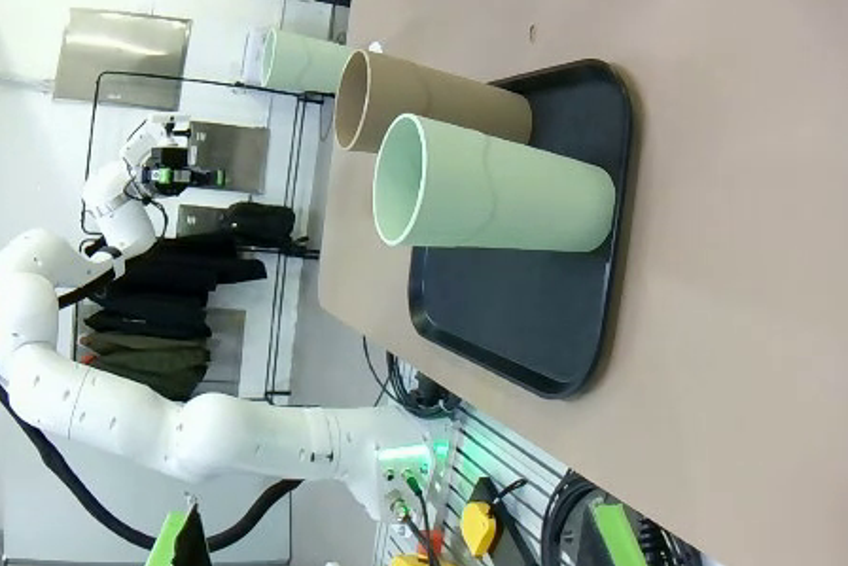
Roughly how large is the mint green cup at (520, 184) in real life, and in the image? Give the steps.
Real size ≈ 17.2 cm
Edges: (375, 178), (614, 188)
Apparent size = √((614 − 375)² + (188 − 178)²) = 239 px
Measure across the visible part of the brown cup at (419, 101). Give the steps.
Real size ≈ 16.8 cm
Edges: (335, 101), (527, 101)
Apparent size = 527 − 335 = 192 px
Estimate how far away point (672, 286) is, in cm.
42.0
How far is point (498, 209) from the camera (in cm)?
43.0
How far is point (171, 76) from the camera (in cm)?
389.1
